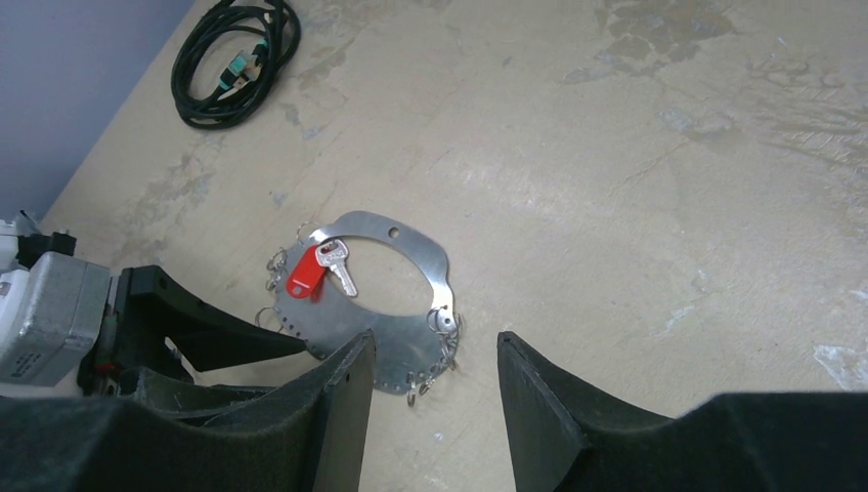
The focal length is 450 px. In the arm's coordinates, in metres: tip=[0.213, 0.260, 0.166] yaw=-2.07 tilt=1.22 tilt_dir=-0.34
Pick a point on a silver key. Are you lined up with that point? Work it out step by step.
Silver key: pixel (333, 251)
Going straight down, the gripper lands at: (529, 410)
Offset right in the picture ≈ -0.146 m
Offset up in the picture ≈ 0.128 m
Picture right, in the arm's axes = (cos(yaw), sin(yaw)) = (cos(-2.07), sin(-2.07)) = (-0.479, -0.878)
Picture up, in the arm's axes = (-sin(yaw), cos(yaw)) = (0.878, -0.479)
Move = offset right × picture right + offset up × picture up = -0.146 × (-0.479, -0.878) + 0.128 × (0.878, -0.479) = (0.182, 0.067) m
Goal = tip + move = (0.213, 0.260) + (0.182, 0.067) = (0.395, 0.327) m
Length of the move = √(0.182² + 0.067²) = 0.194 m
Lined up (within 0.02 m)? 0.194 ≥ 0.02, so no
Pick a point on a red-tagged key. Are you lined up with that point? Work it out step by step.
Red-tagged key: pixel (305, 277)
Going straight down, the gripper lands at: (529, 410)
Offset right in the picture ≈ -0.161 m
Offset up in the picture ≈ 0.103 m
Picture right, in the arm's axes = (cos(yaw), sin(yaw)) = (cos(-2.07), sin(-2.07)) = (-0.479, -0.878)
Picture up, in the arm's axes = (-sin(yaw), cos(yaw)) = (0.878, -0.479)
Move = offset right × picture right + offset up × picture up = -0.161 × (-0.479, -0.878) + 0.103 × (0.878, -0.479) = (0.168, 0.092) m
Goal = tip + move = (0.213, 0.260) + (0.168, 0.092) = (0.381, 0.352) m
Length of the move = √(0.168² + 0.092²) = 0.192 m
Lined up (within 0.02 m)? 0.192 ≥ 0.02, so no
